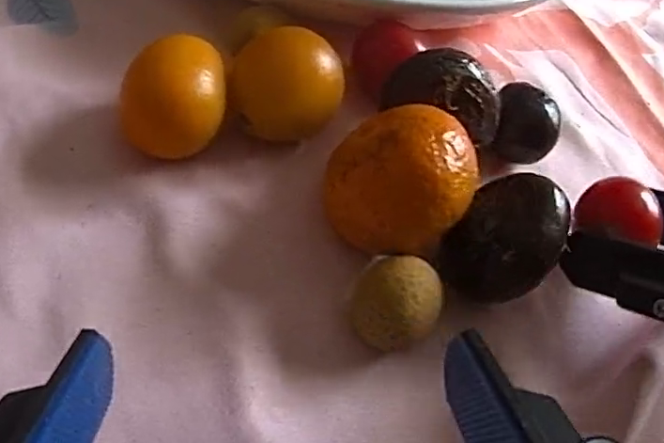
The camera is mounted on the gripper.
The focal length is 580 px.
<question>Comparing the small tan fruit at pixel (x=398, y=295) with the tangerine at pixel (x=404, y=177), which is smaller in real life?</question>
<answer>The small tan fruit.</answer>
<question>Picture-wise, does getting the tangerine at pixel (x=404, y=177) to the small tan fruit at pixel (x=398, y=295) require moving it down or up?</question>
<answer>Down.</answer>
